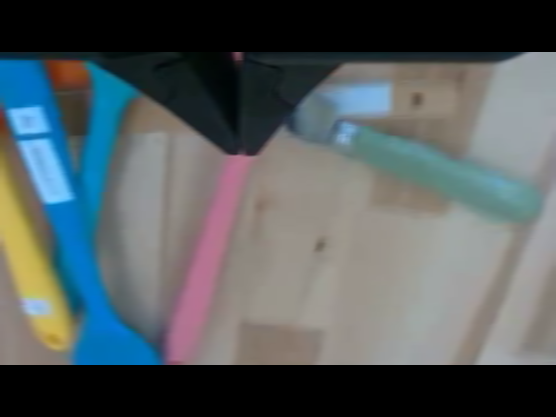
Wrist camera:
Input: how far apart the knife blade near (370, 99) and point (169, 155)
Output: Roughly 9.1 cm.
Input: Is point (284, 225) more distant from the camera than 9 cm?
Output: Yes
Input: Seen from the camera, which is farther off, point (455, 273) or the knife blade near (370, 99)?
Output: That's point (455, 273).
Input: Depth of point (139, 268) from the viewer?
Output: Roughly 19.5 cm from the viewpoint.
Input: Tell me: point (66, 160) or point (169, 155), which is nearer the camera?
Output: Should be point (66, 160).
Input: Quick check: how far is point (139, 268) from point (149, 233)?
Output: roughly 2.2 cm
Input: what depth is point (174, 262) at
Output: Maybe 19.3 cm.
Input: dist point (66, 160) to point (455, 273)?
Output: Roughly 18.6 cm.
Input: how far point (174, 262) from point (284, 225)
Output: I get 5.9 cm.
